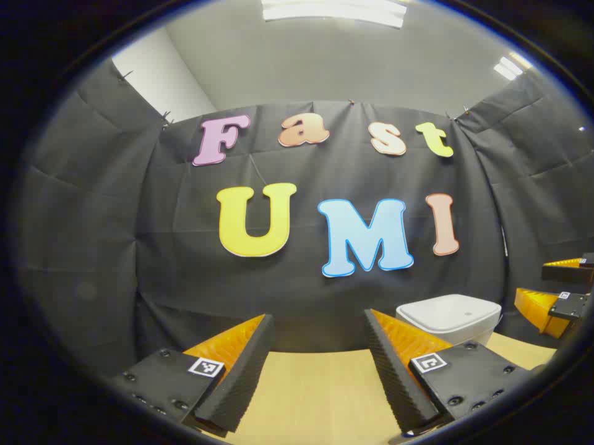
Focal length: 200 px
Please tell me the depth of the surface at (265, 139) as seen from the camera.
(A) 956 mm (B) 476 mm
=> A
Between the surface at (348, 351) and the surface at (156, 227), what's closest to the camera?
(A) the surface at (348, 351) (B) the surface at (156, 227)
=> A
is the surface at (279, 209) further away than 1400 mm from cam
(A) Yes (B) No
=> B
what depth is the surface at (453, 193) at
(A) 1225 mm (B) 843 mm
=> B
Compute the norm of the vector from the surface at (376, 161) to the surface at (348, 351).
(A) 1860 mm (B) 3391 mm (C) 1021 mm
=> C
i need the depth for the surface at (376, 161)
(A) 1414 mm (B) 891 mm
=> B
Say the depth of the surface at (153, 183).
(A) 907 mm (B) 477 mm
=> A
